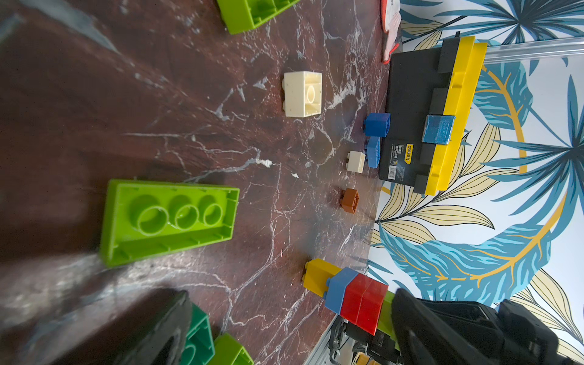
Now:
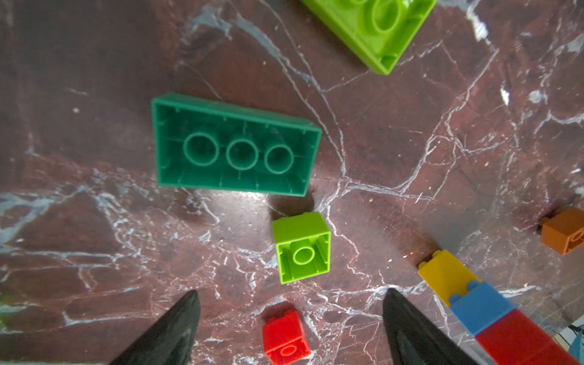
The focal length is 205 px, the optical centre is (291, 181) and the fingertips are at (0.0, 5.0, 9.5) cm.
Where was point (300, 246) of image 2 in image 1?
[232, 363]
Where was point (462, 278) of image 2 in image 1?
[323, 274]
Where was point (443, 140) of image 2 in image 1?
[278, 218]
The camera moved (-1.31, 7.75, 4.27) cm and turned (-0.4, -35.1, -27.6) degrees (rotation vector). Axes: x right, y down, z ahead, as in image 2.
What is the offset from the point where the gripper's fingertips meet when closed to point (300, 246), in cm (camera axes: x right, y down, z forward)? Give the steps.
In image 1: (232, 363)
Lens distortion: small
Without the rotation = (232, 363) rotated by (0.4, 35.1, 27.6) degrees = (285, 328)
Shift in y = 328 − 246 = 82 px
Pixels from centre = 328 − 181 = 147 px
Depth = (focal length × move down − pixels from centre × move ahead) ÷ shift = (205 × 7.75 − 147 × 4.27) ÷ 82 = (1588.75 − 627.69) ÷ 82 = 961.06 ÷ 82 = 11.7 cm
Right of the camera ≈ 0.5 cm
Down from the camera ≈ 3.5 cm
Offset = (right, down, depth) − fingertips = (0.5, 3.5, 11.7) − (0.0, 5.0, 9.5) = (0.5, -1.5, 2.2) cm
Between the fingers? no
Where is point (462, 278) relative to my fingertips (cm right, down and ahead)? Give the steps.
In image 1: (323, 274)
Lens distortion: small
Without the rotation = (323, 274) rotated by (0.4, 35.1, 27.6) degrees = (411, 336)
Shift in y = 336 − 278 = 58 px
Pixels from centre = 336 − 181 = 155 px
Depth = (focal length × move down − pixels from centre × move ahead) ÷ shift = (205 × 7.75 − 155 × 4.27) ÷ 58 = (1588.75 − 661.85) ÷ 58 = 926.9 ÷ 58 = 16.0 cm
Right of the camera ≈ 13.4 cm
Down from the camera ≈ 7.1 cm
Offset = (right, down, depth) − fingertips = (13.4, 7.1, 16.0) − (0.0, 5.0, 9.5) = (13.4, 2.1, 6.5) cm
Between the fingers? no
